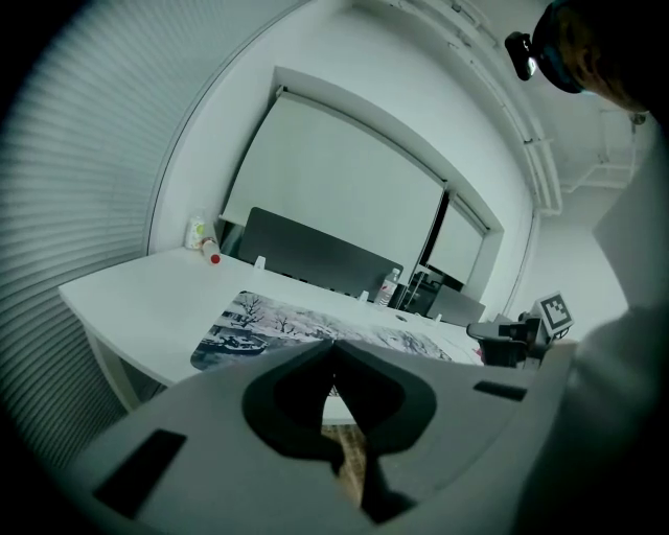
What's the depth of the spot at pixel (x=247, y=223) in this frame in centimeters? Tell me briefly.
About 60.6 cm from the camera.

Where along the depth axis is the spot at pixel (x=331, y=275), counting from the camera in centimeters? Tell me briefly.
Approximately 74.0 cm.

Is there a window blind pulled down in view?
Yes, a pale blind is pulled down over the window.

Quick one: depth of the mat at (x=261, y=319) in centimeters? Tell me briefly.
Maybe 35.7 cm.

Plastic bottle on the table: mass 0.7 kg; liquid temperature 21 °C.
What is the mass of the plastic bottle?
0.7 kg

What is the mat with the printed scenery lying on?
The mat is lying on the white table.

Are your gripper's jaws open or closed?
Closed at the tips

